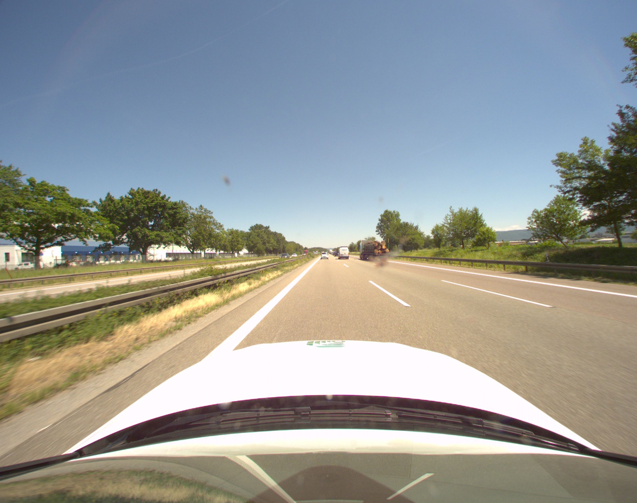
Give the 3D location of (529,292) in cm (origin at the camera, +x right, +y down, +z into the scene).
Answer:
(730, 149, 841)

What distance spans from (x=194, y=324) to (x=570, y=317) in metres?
8.37

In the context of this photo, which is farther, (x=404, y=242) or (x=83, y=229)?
(x=404, y=242)

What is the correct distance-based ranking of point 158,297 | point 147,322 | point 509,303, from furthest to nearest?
point 509,303
point 158,297
point 147,322

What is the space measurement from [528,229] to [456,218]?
1155cm

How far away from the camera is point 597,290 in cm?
893

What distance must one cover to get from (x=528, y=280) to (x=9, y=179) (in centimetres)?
5218

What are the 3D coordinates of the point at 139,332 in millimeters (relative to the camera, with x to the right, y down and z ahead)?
(-3455, 1533, 4502)

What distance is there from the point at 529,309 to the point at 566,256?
1641 cm

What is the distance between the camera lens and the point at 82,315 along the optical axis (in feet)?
13.2

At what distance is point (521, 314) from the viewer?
5.62m

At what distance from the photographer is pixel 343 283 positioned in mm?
11678

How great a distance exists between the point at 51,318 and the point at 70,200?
45841mm

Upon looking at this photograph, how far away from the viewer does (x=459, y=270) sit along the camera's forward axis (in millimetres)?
18630

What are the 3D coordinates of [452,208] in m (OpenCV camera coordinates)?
(19.55, -6.29, 36.10)

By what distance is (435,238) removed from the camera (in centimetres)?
4378

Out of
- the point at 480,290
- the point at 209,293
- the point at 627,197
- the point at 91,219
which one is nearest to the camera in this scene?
the point at 209,293

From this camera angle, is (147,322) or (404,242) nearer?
(147,322)

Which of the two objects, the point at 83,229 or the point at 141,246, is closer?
the point at 83,229

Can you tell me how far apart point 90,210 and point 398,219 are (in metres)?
66.9

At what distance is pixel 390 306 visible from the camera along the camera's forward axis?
6.55 metres

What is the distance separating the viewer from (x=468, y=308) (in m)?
6.20

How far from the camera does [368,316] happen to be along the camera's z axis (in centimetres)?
550
